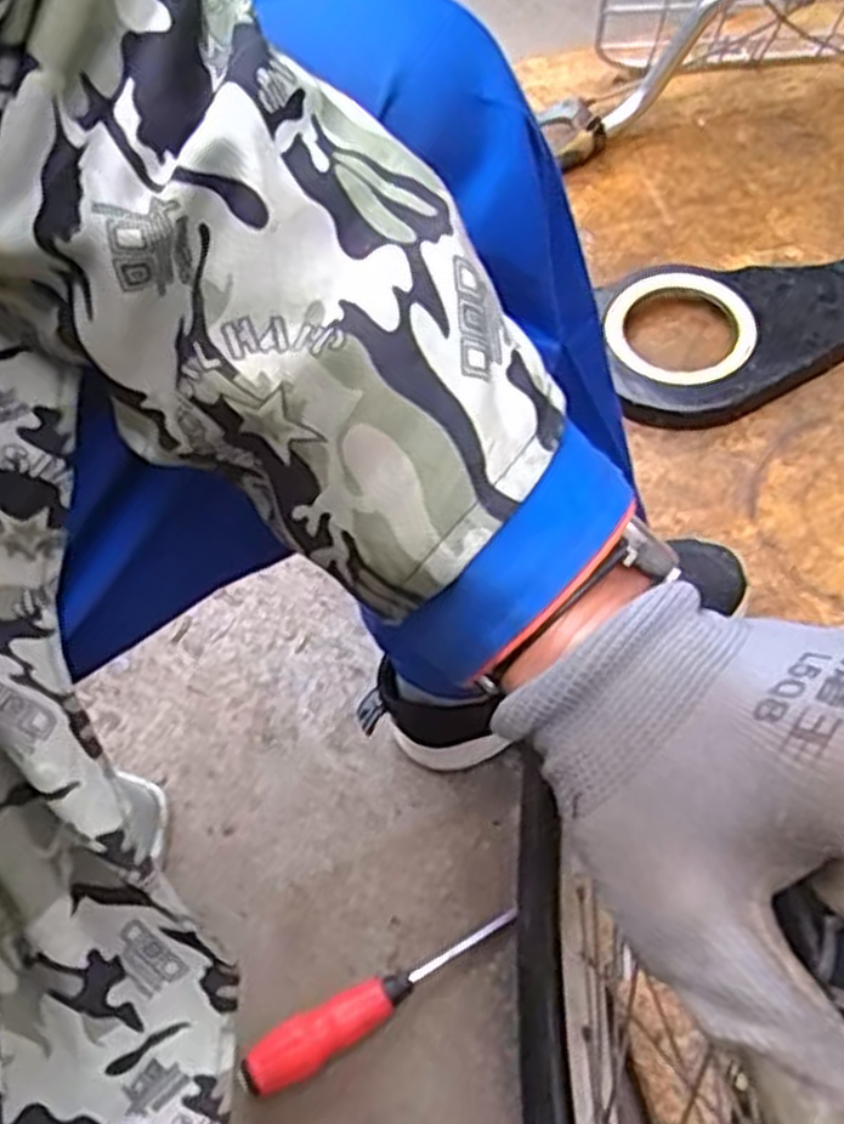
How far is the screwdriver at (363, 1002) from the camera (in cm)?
61.7
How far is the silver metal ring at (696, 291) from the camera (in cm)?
88.3
